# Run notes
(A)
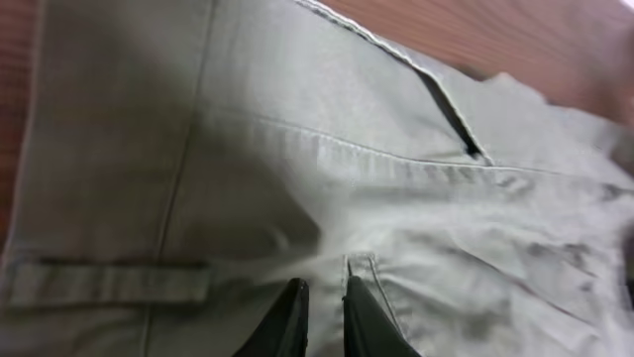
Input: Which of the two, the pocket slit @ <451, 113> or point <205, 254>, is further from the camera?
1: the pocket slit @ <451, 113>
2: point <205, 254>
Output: 1
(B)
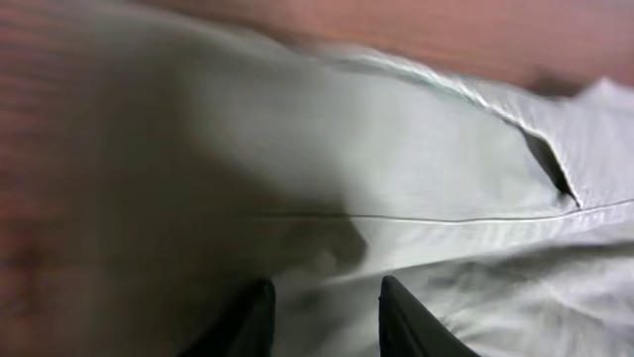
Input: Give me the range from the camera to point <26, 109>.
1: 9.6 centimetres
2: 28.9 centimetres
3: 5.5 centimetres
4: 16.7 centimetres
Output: 1
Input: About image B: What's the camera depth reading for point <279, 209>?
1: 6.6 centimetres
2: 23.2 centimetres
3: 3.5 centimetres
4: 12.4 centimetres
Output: 4
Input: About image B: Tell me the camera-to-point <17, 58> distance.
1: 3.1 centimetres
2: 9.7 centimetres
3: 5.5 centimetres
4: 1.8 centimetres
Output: 2
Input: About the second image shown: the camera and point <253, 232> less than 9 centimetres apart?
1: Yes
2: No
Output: 2
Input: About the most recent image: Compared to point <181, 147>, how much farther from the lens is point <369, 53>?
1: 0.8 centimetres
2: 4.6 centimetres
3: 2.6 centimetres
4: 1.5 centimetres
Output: 2
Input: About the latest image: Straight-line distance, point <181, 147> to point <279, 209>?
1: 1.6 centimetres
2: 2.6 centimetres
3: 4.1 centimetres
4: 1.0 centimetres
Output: 3
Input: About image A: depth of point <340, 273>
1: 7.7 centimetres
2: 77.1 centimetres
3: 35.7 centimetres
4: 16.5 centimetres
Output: 4
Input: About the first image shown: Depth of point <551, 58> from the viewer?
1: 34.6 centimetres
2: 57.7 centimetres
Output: 1
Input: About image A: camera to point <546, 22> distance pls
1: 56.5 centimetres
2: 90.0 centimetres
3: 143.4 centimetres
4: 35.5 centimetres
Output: 4
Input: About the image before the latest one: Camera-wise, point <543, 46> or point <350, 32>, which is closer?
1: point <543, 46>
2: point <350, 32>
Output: 2
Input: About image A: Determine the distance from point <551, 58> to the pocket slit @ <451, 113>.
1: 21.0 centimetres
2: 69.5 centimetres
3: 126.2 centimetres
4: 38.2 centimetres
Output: 1
